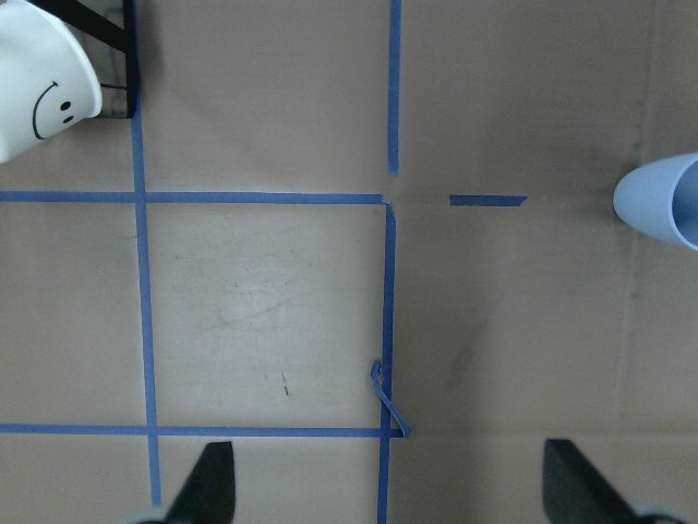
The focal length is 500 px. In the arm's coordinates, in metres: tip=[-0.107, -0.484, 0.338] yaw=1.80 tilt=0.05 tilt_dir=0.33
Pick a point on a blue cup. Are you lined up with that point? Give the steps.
Blue cup: pixel (656, 197)
Spot straight below the gripper: (363, 270)
Error right in the image: about 0.228 m
Error up in the image: about 0.072 m
Image right, in the arm's axes = (cos(yaw), sin(yaw)) = (cos(1.80), sin(1.80)) = (-0.227, 0.974)
Image up, in the arm's axes = (-sin(yaw), cos(yaw)) = (-0.974, -0.227)
Move = error right * image right + error up * image up = 0.228 * (-0.227, 0.974) + 0.072 * (-0.974, -0.227) = (-0.122, 0.206) m
Goal = tip + move = (-0.107, -0.484) + (-0.122, 0.206) = (-0.229, -0.278) m
Distance to move = sqrt((-0.122)^2 + 0.206^2) = 0.239 m
Lined up (within 0.02 m)? 0.239 >= 0.02, so no
